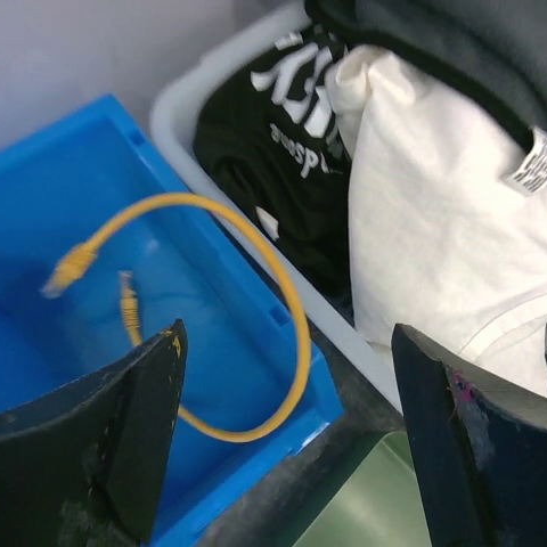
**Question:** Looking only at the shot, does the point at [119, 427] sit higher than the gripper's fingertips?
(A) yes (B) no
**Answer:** B

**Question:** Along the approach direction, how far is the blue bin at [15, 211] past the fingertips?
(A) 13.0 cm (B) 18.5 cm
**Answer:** A

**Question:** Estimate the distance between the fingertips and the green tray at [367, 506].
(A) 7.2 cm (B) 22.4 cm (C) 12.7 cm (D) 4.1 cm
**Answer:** B

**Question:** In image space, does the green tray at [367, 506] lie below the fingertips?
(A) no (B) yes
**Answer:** B

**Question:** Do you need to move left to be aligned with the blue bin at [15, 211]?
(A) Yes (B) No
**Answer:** A

